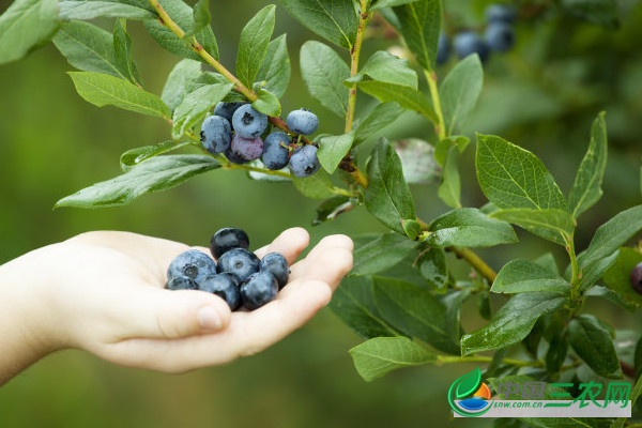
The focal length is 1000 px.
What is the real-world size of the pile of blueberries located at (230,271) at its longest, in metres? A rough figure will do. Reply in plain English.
Roughly 0.04 m.
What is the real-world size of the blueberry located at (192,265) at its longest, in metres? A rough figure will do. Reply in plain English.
Roughly 0.02 m.
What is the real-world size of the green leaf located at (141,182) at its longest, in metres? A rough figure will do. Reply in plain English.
Roughly 0.06 m.
